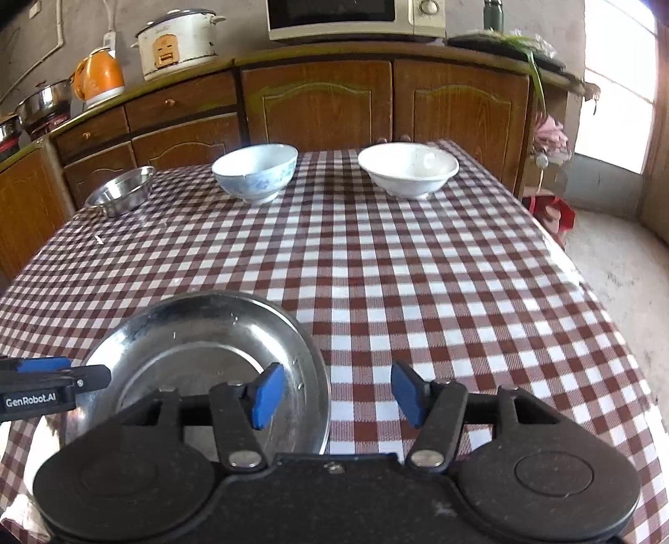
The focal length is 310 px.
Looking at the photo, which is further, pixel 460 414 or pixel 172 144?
pixel 172 144

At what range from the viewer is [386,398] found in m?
0.205

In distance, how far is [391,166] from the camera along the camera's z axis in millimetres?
472

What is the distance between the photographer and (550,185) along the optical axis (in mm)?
1104

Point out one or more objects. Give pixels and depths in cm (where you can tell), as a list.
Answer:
- checked tablecloth (418,272): 30.3 cm
- orange kettle (100,77)
- steel plate (208,368): 22.4 cm
- microwave (356,16)
- table stand brown wooden cabinets (317,112): 67.8 cm
- rice cooker (175,40)

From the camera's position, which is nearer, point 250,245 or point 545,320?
point 545,320

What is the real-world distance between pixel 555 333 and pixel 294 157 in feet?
1.270

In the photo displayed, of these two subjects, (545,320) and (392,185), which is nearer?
(545,320)

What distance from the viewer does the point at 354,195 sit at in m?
0.448

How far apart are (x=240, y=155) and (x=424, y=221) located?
1.005 ft

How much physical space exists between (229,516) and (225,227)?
40.1 cm

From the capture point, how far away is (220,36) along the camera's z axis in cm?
85.3

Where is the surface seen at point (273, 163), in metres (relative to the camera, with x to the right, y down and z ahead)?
(-0.100, -0.207, 0.462)

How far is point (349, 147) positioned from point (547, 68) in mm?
642

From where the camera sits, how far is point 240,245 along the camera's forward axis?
361 mm

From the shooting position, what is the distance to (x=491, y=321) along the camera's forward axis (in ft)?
0.814

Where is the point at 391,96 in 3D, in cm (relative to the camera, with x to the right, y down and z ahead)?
(13.5, -47.6, 63.7)

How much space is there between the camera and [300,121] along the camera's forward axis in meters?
0.695
